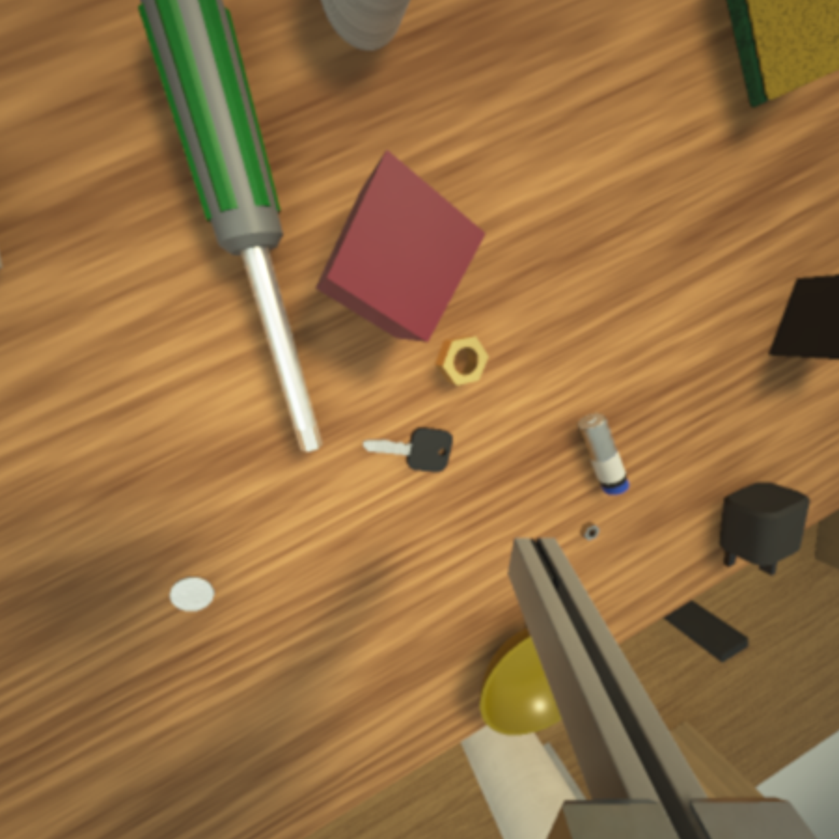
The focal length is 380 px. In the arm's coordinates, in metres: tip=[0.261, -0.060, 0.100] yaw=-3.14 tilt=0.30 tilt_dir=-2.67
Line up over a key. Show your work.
Key: at (420, 448)
Where the gripper would land: (431, 466)
Error right in the picture ≈ -0.007 m
Error up in the picture ≈ 0.010 m
Picture right, in the arm's axes = (cos(yaw), sin(yaw)) = (cos(-3.14), sin(-3.14)) = (-1.000, -0.002)
Picture up, in the arm's axes = (-sin(yaw), cos(yaw)) = (0.002, -1.000)
Move = error right × picture right + error up × picture up = -0.007 × (-1.000, -0.002) + 0.010 × (0.002, -1.000) = (0.007, -0.010) m
Goal = tip + move = (0.261, -0.060) + (0.007, -0.010) = (0.268, -0.070) m
Length of the move = √(0.007² + (-0.010)²) = 0.012 m
Lined up already (within 0.02 m)? 0.012 < 0.02, so yes
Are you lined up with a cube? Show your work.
Cube: at (399, 252)
Where the gripper would land: (431, 466)
Error right in the picture ≈ -0.028 m
Error up in the picture ≈ 0.088 m
Picture right, in the arm's axes = (cos(yaw), sin(yaw)) = (cos(-3.14), sin(-3.14)) = (-1.000, -0.002)
Picture up, in the arm's axes = (-sin(yaw), cos(yaw)) = (0.002, -1.000)
Move = error right × picture right + error up × picture up = -0.028 × (-1.000, -0.002) + 0.088 × (0.002, -1.000) = (0.028, -0.088) m
Goal = tip + move = (0.261, -0.060) + (0.028, -0.088) = (0.289, -0.148) m
Length of the move = √(0.028² + (-0.088)²) = 0.092 m
Lined up (within 0.02 m)? 0.092 ≥ 0.02, so no
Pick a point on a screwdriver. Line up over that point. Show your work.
Screwdriver: at (224, 150)
Where the gripper would land: (431, 466)
Error right in the picture ≈ -0.077 m
Error up in the picture ≈ 0.116 m
Picture right, in the arm's axes = (cos(yaw), sin(yaw)) = (cos(-3.14), sin(-3.14)) = (-1.000, -0.002)
Picture up, in the arm's axes = (-sin(yaw), cos(yaw)) = (0.002, -1.000)
Move = error right × picture right + error up × picture up = -0.077 × (-1.000, -0.002) + 0.116 × (0.002, -1.000) = (0.077, -0.116) m
Goal = tip + move = (0.261, -0.060) + (0.077, -0.116) = (0.338, -0.176) m
Length of the move = √(0.077² + (-0.116)²) = 0.139 m
Lined up already (within 0.02 m)? 0.139 ≥ 0.02, so no
